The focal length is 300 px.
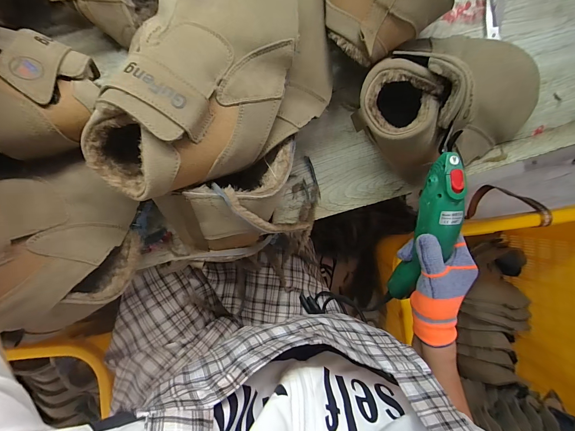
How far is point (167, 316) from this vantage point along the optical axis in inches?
17.07

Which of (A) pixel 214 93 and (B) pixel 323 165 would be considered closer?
(A) pixel 214 93

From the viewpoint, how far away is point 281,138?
31.3 centimetres

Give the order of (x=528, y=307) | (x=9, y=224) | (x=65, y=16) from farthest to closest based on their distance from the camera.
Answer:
(x=528, y=307), (x=65, y=16), (x=9, y=224)

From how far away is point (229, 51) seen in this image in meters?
0.28

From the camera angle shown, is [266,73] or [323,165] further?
[323,165]

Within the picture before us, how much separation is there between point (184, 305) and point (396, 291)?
31.4 cm

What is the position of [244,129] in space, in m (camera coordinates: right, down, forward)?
(-0.042, -0.085, 0.291)

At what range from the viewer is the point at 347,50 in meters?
0.31

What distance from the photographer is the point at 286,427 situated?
213mm

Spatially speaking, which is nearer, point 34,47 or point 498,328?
point 34,47

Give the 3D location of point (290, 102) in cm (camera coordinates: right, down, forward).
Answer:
(0.4, -11.8, 30.8)

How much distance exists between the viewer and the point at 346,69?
0.40 meters

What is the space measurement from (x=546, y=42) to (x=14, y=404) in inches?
25.77

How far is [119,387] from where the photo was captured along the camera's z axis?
0.44 metres

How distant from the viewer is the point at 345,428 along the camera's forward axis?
24.0 cm

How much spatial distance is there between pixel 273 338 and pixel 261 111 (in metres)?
0.22

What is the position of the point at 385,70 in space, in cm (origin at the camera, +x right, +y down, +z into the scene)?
(9.9, -14.7, 29.9)

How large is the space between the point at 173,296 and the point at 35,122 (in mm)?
270

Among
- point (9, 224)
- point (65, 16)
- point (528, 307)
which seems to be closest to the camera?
point (9, 224)

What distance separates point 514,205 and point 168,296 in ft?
2.35

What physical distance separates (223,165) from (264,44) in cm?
11.9

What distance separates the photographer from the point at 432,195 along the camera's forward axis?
32.6cm
